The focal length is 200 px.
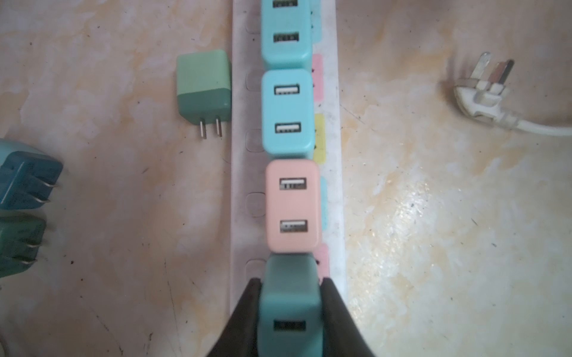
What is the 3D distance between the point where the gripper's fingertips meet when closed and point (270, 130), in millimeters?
72

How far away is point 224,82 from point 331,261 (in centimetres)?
14.2

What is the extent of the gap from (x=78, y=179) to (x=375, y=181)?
25.5cm

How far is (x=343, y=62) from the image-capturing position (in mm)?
177

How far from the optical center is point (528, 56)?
0.566 ft

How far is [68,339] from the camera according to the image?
6.38 inches

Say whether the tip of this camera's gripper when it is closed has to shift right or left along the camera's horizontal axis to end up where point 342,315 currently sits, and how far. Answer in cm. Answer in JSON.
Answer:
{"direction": "right", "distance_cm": 1.9}

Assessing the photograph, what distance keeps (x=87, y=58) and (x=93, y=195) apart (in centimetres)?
11.8

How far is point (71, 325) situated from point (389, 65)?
0.334m

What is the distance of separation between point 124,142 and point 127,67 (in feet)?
0.212

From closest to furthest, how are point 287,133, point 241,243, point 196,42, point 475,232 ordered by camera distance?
point 287,133 < point 241,243 < point 475,232 < point 196,42

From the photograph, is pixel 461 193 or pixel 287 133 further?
pixel 461 193

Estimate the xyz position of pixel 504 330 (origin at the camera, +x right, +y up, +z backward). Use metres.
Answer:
(0.164, -0.111, -0.154)

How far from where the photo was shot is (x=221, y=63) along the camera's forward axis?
15.2cm

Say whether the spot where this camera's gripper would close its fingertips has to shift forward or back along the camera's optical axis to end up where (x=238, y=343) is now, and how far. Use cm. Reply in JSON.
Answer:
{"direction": "back", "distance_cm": 3.4}

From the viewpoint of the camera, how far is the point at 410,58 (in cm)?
17.5

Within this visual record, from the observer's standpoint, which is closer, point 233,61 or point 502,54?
point 233,61

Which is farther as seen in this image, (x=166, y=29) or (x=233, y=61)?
(x=166, y=29)

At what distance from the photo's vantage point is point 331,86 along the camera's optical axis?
145 mm

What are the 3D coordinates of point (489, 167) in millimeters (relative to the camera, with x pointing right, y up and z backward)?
(164, 7, -165)

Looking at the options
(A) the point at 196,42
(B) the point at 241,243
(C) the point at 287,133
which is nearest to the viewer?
(C) the point at 287,133

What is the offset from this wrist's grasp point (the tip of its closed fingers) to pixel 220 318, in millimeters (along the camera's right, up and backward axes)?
(-55, -55, -66)

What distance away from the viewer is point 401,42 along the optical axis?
0.580 ft

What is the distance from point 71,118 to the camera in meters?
0.179

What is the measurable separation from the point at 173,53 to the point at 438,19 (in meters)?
0.239

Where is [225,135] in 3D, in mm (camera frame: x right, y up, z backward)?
(-56, 33, -173)

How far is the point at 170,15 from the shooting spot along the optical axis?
18.5 centimetres
